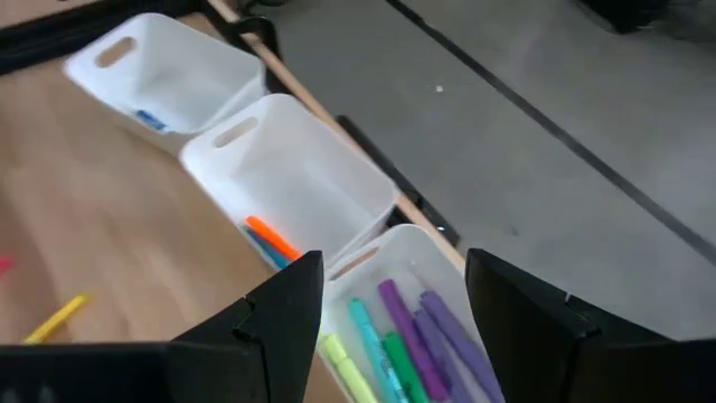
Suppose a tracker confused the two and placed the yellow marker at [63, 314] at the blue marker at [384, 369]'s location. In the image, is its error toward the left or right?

right

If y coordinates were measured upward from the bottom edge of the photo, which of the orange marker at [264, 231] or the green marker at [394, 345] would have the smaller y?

the green marker

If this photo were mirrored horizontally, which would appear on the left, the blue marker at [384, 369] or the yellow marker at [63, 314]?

the blue marker

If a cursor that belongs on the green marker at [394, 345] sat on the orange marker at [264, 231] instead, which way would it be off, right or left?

left

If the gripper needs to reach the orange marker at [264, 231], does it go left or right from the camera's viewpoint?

left

